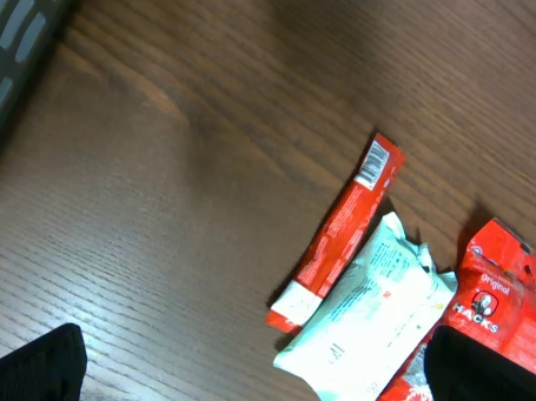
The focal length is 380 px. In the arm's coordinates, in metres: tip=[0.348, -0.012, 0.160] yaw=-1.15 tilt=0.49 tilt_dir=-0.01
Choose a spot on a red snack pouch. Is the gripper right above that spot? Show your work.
Red snack pouch: pixel (516, 298)
Going straight down, the gripper lands at: (197, 256)
Offset right in the picture ≈ 0.226 m
Offset up in the picture ≈ -0.029 m
Picture right, in the arm's axes = (cos(yaw), sin(yaw)) = (cos(-1.15), sin(-1.15)) = (0.408, -0.913)
Picture up, in the arm's axes = (-sin(yaw), cos(yaw)) = (0.913, 0.408)
Move = offset right · picture right + offset up · picture up = 0.226 · (0.408, -0.913) + (-0.029) · (0.913, 0.408) = (0.066, -0.218) m
Target = tip + move = (0.348, -0.012) + (0.066, -0.218) = (0.414, -0.230) m
Length of the move = √(0.066² + (-0.218)²) = 0.228 m
Lined up (within 0.02 m)? 0.228 ≥ 0.02, so no
